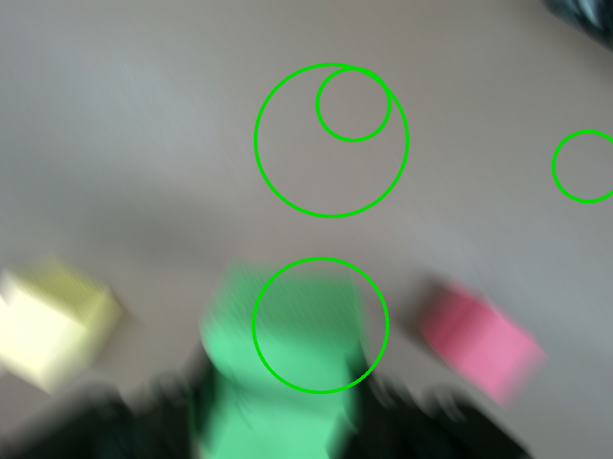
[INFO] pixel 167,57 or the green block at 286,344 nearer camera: the green block at 286,344
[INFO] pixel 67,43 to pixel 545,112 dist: 43.1 cm
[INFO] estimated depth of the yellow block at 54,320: 28.2 cm
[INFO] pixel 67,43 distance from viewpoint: 31.5 cm
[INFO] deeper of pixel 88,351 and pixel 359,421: pixel 88,351
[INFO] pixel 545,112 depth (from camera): 34.3 cm
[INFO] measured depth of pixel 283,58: 32.6 cm
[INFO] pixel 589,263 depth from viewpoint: 36.2 cm
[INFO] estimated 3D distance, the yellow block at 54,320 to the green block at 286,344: 24.2 cm
